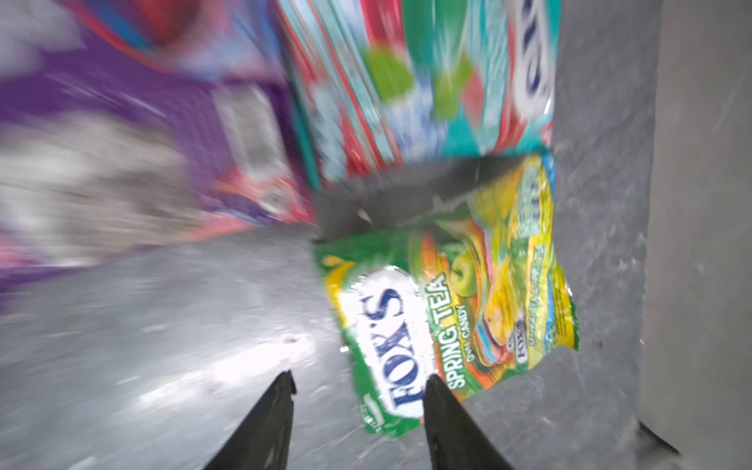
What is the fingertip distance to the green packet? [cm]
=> approx 6.6 cm
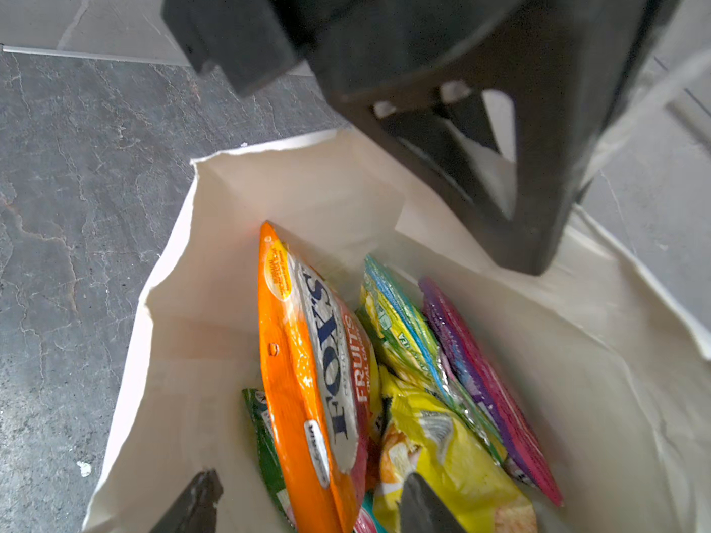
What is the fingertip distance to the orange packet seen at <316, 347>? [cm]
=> approx 4.2 cm
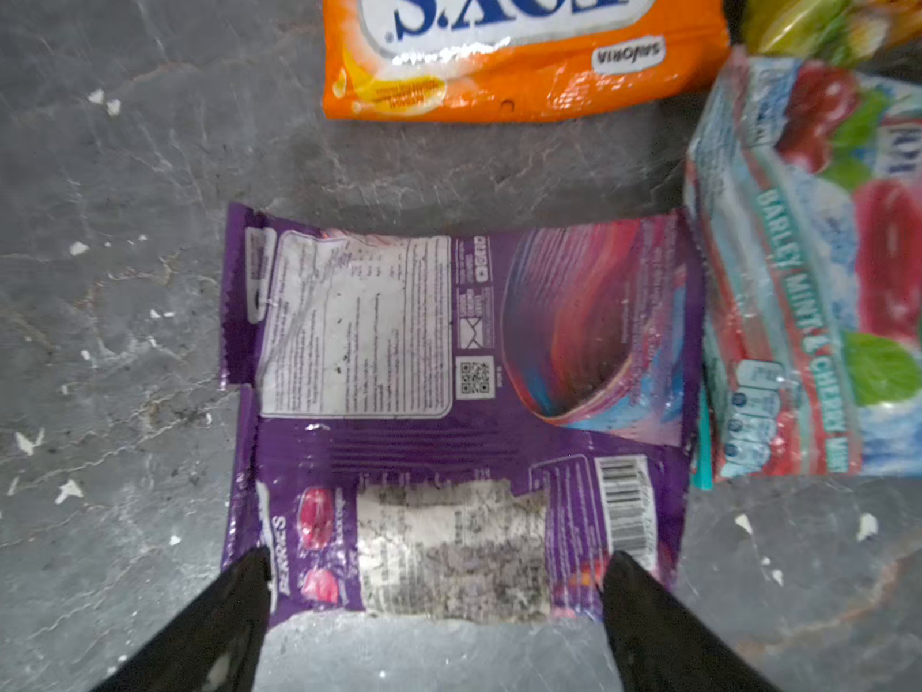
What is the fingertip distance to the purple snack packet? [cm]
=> approx 4.0 cm
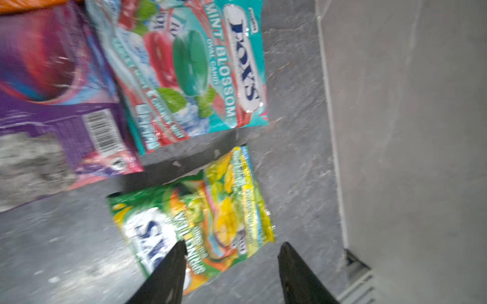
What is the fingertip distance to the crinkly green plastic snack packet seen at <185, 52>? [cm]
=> approx 14.9 cm
